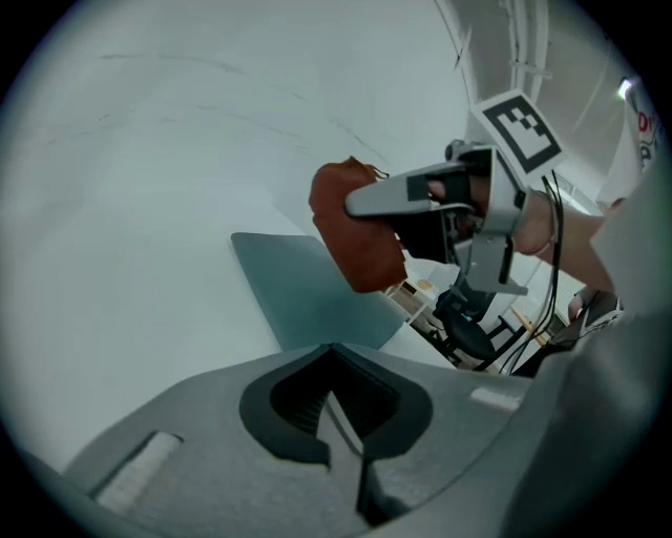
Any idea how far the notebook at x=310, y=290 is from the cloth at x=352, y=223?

8.5 cm

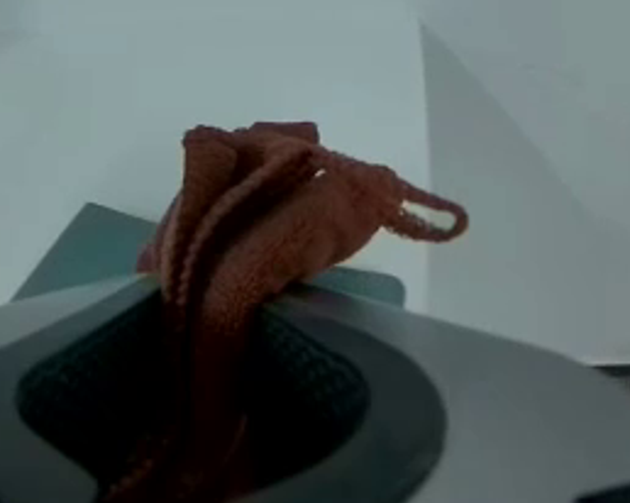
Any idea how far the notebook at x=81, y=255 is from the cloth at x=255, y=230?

10.4 cm

